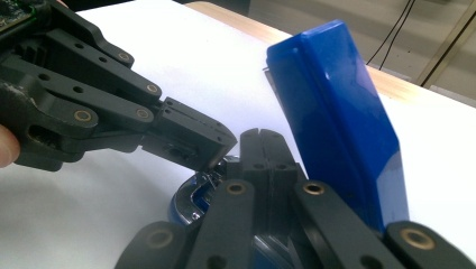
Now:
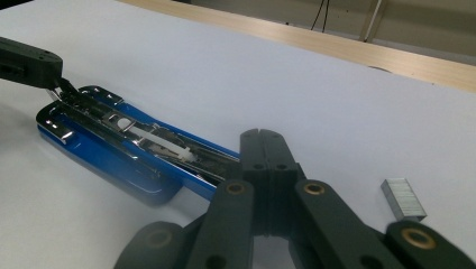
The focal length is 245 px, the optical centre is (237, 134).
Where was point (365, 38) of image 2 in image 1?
[421, 82]
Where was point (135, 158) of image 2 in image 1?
out of view
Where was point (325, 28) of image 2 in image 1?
[382, 66]
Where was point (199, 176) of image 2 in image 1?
out of view
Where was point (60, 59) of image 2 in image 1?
[230, 133]
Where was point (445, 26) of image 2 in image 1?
out of view
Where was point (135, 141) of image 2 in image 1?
out of view
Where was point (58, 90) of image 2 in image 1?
[210, 168]
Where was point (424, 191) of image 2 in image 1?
out of view
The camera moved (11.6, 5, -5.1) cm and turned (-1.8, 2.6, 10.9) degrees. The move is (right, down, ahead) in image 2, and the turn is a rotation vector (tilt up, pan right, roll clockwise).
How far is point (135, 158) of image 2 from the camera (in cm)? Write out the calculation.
Match in image 1: out of view, so can't triangulate
Depth ≈ 14.7 cm
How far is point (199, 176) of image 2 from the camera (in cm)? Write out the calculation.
Match in image 1: out of view, so can't triangulate
Depth ≈ 12.1 cm
